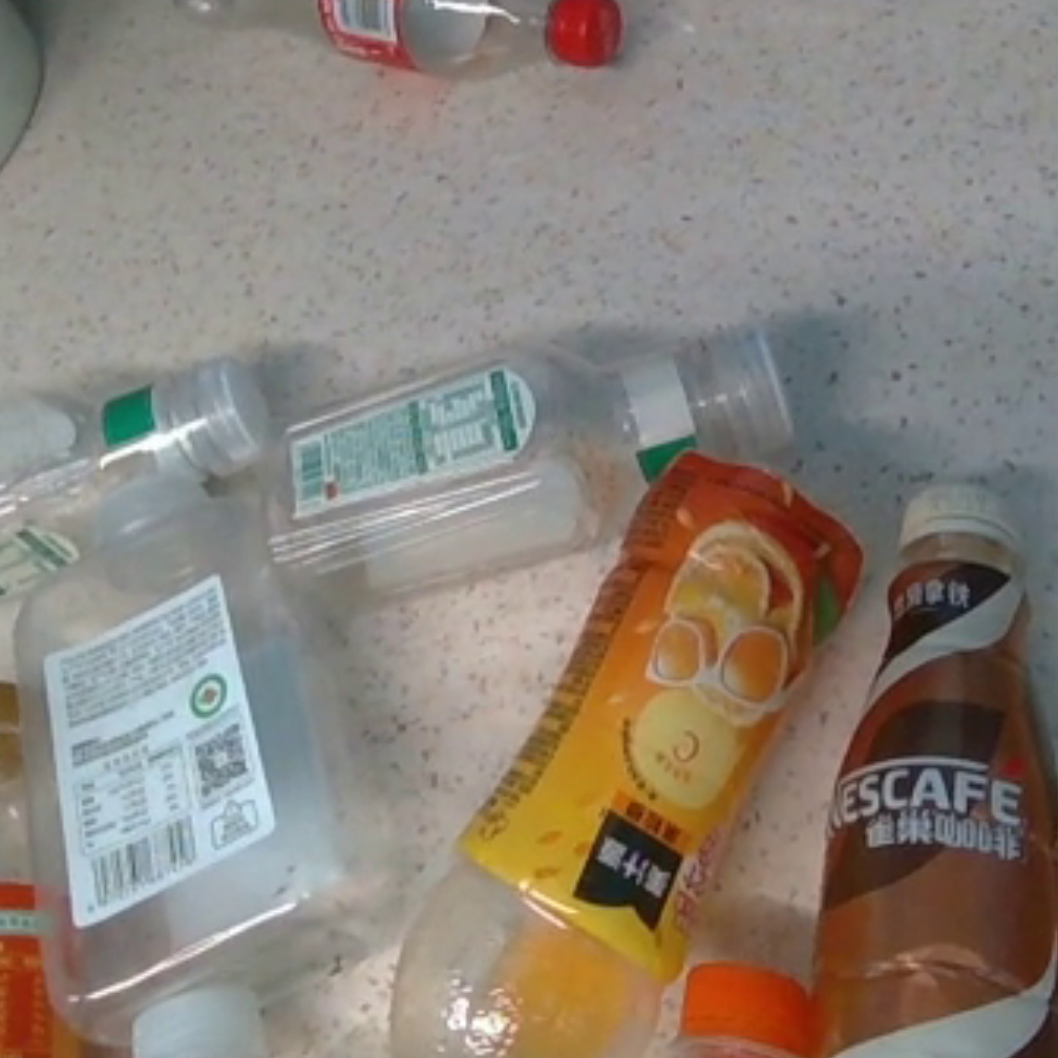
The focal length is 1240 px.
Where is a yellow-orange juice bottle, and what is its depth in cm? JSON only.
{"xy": [543, 952], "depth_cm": 28.2}
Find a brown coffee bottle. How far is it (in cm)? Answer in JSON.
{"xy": [949, 952], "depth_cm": 25.4}
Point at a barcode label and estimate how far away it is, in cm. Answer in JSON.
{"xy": [363, 11], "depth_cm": 51.5}
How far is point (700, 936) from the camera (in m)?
0.326
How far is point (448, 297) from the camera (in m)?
0.476
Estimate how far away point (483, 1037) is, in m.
0.280
